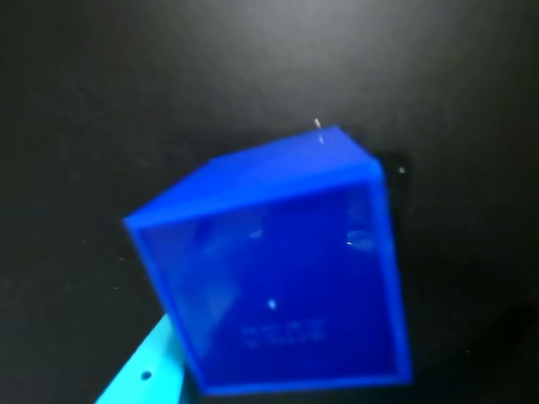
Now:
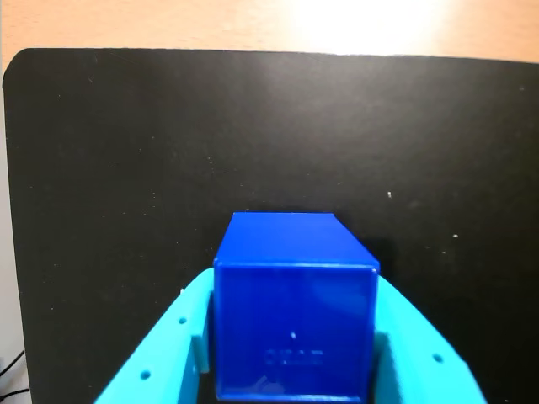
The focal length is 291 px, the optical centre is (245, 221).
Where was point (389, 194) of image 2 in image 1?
moved
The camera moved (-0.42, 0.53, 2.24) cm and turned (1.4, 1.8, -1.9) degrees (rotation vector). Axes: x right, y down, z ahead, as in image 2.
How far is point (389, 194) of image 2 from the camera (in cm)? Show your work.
In image 1: it moved, so can't triangulate
Depth ≈ 14.5 cm
